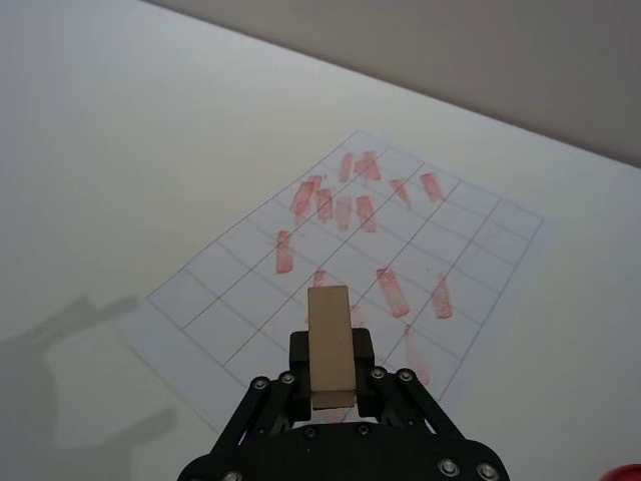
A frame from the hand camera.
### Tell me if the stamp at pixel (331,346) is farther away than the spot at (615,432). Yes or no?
no

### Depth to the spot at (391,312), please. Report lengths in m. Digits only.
0.277

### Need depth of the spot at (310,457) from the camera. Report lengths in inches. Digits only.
4.2

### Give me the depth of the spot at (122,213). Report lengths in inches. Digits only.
13.2

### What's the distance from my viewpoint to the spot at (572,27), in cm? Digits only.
34.0

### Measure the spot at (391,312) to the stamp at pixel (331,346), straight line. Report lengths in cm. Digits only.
12.8

